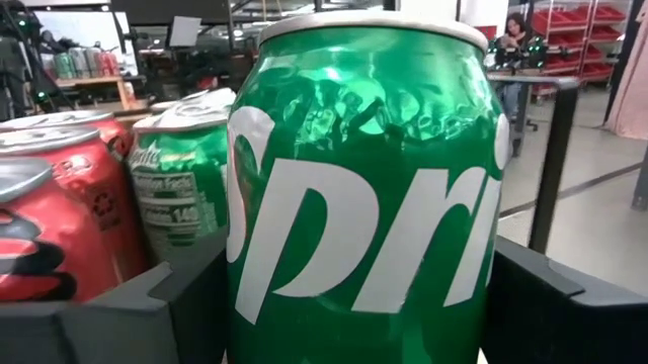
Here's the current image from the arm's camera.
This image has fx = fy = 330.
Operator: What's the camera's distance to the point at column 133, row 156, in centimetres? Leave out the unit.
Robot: 14.0
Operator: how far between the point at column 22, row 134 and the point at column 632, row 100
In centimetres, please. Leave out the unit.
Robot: 447.9
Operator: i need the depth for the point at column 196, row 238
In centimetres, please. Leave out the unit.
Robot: 14.1
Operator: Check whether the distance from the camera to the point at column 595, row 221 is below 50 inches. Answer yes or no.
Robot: no
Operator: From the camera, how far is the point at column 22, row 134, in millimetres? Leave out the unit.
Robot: 149
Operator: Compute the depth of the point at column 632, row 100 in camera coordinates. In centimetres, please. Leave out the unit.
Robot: 320.0
